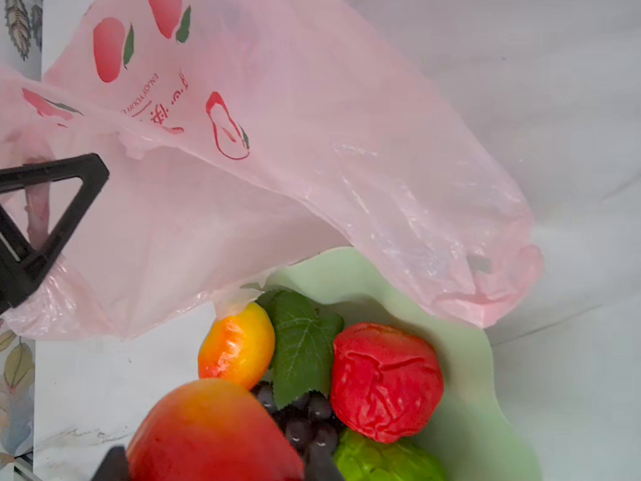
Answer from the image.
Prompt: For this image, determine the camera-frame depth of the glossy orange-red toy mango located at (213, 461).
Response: 8.3 cm

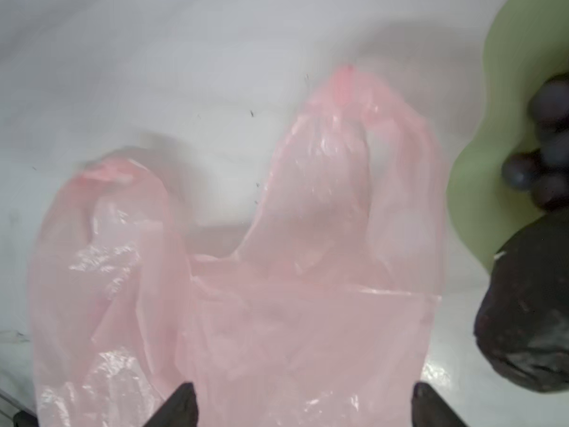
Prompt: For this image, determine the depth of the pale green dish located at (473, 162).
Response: 14.9 cm

